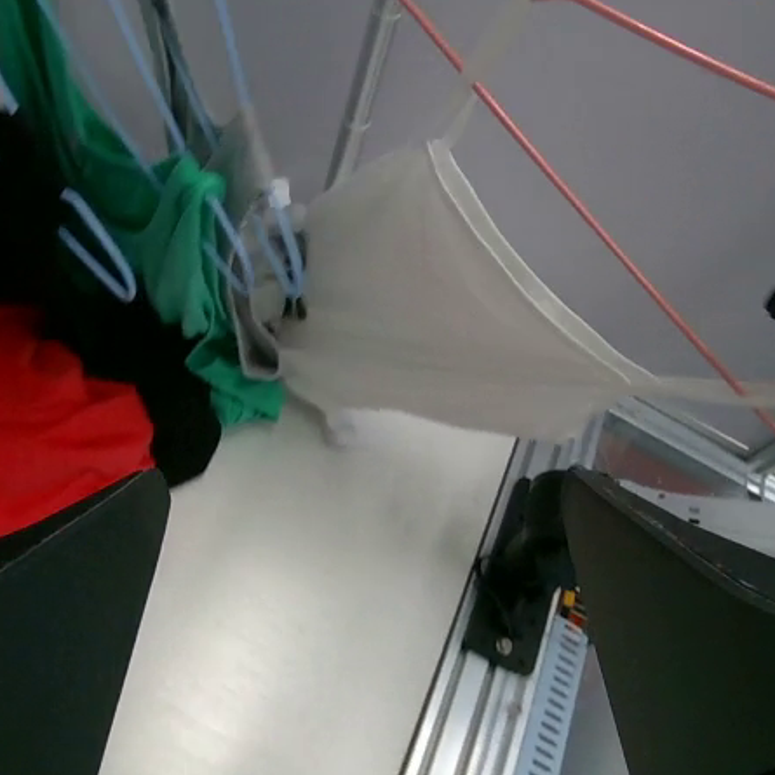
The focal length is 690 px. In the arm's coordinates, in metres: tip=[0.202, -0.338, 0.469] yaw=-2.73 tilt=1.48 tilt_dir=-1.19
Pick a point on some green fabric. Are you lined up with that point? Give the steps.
Green fabric: pixel (159, 216)
Going straight down, the gripper lands at: (207, 752)
Error right in the image ≈ -0.087 m
Error up in the image ≈ 0.281 m
Image right, in the arm's axes = (cos(yaw), sin(yaw)) = (cos(-2.73), sin(-2.73)) = (-0.916, -0.400)
Image up, in the arm's axes = (-sin(yaw), cos(yaw)) = (0.400, -0.916)
Move = error right * image right + error up * image up = -0.087 * (-0.916, -0.400) + 0.281 * (0.400, -0.916) = (0.192, -0.223) m
Target = tip + move = (0.202, -0.338) + (0.192, -0.223) = (0.394, -0.561) m
Distance to move = sqrt(0.192^2 + (-0.223)^2) = 0.294 m
Lined up (within 0.02 m)? 0.294 >= 0.02, so no
